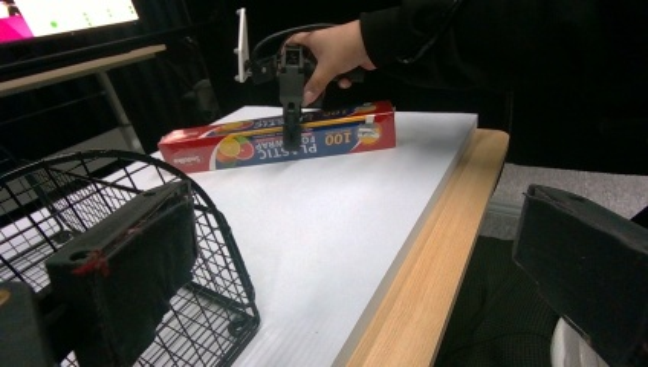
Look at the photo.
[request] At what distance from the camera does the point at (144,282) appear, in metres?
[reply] 0.067 metres.
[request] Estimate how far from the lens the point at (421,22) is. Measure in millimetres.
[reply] 333 millimetres.
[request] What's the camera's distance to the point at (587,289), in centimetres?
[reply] 6.8 centimetres.
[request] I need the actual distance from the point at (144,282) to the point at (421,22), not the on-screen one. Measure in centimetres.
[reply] 35.0 centimetres.
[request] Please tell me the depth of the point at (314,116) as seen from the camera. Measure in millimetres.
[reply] 472 millimetres.
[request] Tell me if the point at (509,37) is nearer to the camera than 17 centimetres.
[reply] No.
